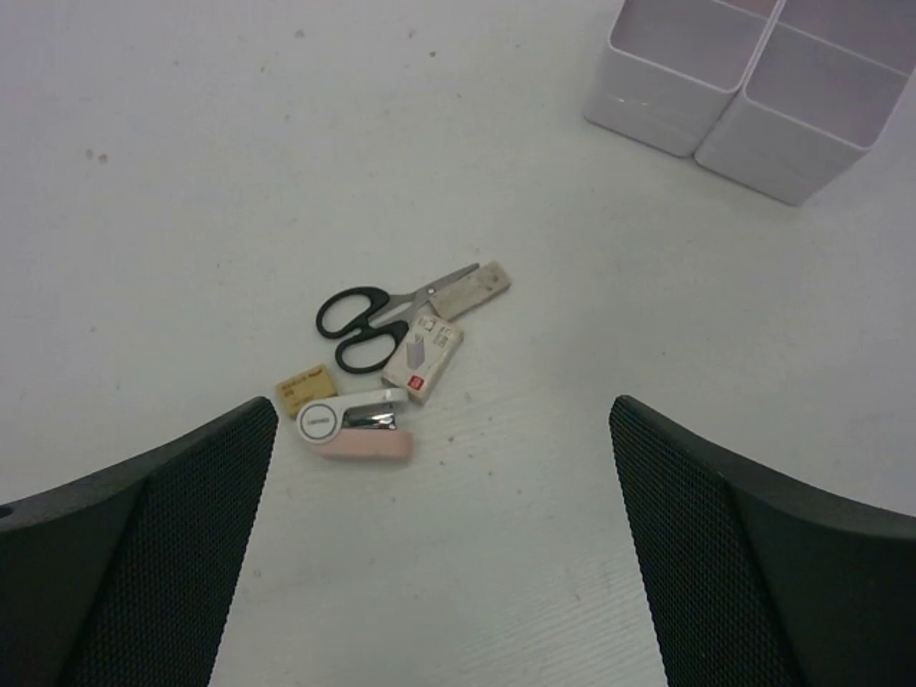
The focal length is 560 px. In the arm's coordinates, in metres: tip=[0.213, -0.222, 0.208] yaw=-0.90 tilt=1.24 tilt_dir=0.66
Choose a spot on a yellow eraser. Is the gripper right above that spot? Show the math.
Yellow eraser: at (301, 390)
Spot straight below the gripper: (433, 517)
Gap right in the picture ≈ -0.082 m
Gap up in the picture ≈ 0.072 m
Picture right, in the arm's axes = (cos(yaw), sin(yaw)) = (cos(-0.90), sin(-0.90)) = (0.622, -0.783)
Picture up, in the arm's axes = (-sin(yaw), cos(yaw)) = (0.783, 0.622)
Move = gap right × picture right + gap up × picture up = -0.082 × (0.622, -0.783) + 0.072 × (0.783, 0.622) = (0.005, 0.109) m
Target = tip + move = (0.213, -0.222) + (0.005, 0.109) = (0.218, -0.113) m
Distance to move = √(0.005² + 0.109²) = 0.109 m
Lined up (within 0.02 m)? 0.109 ≥ 0.02, so no
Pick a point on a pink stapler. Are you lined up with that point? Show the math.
Pink stapler: at (348, 428)
Spot straight below the gripper: (433, 517)
Gap right in the picture ≈ -0.050 m
Gap up in the picture ≈ 0.047 m
Picture right, in the arm's axes = (cos(yaw), sin(yaw)) = (cos(-0.90), sin(-0.90)) = (0.622, -0.783)
Picture up, in the arm's axes = (-sin(yaw), cos(yaw)) = (0.783, 0.622)
Move = gap right × picture right + gap up × picture up = -0.050 × (0.622, -0.783) + 0.047 × (0.783, 0.622) = (0.006, 0.068) m
Target = tip + move = (0.213, -0.222) + (0.006, 0.068) = (0.219, -0.154) m
Distance to move = √(0.006² + 0.068²) = 0.068 m
Lined up (within 0.02 m)? 0.068 ≥ 0.02, so no
